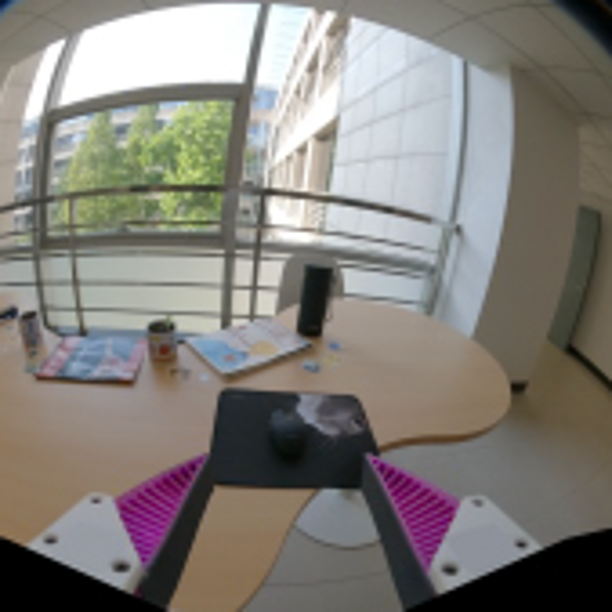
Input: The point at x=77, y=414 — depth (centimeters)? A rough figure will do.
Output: 46 cm
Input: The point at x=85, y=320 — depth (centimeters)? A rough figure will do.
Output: 194 cm
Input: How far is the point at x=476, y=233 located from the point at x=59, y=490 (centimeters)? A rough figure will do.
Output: 233 cm
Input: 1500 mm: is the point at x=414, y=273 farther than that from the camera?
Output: yes
